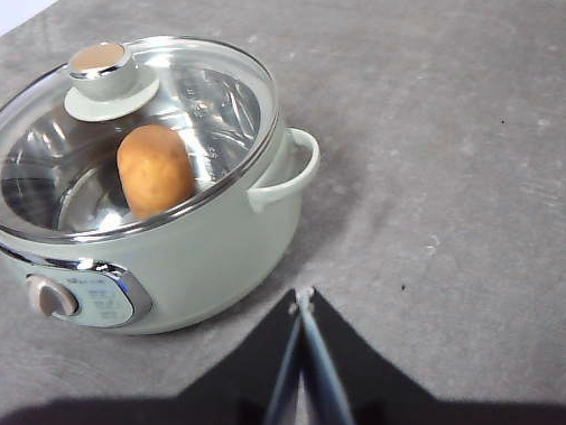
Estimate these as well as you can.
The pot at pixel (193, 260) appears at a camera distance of 35.3 cm.
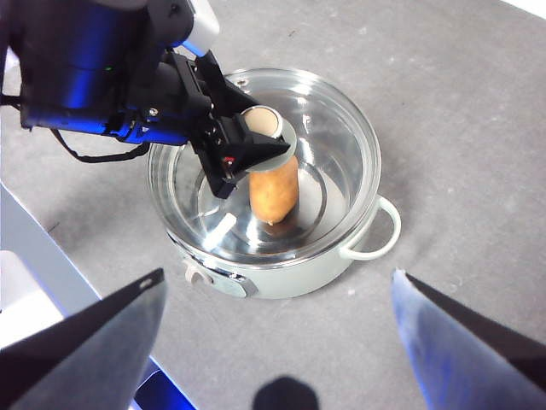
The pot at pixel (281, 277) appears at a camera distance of 37.6 cm.
